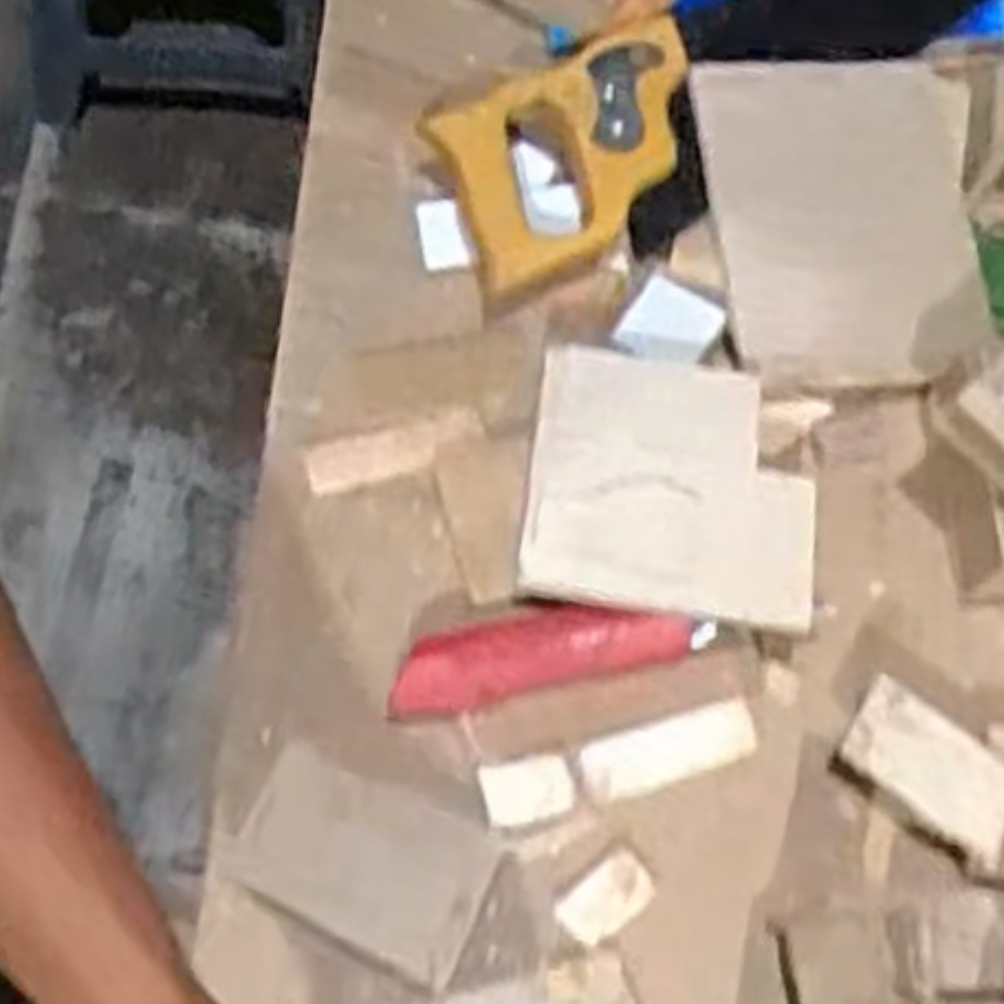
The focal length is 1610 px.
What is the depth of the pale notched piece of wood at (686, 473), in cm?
67.5
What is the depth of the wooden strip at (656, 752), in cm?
66.9
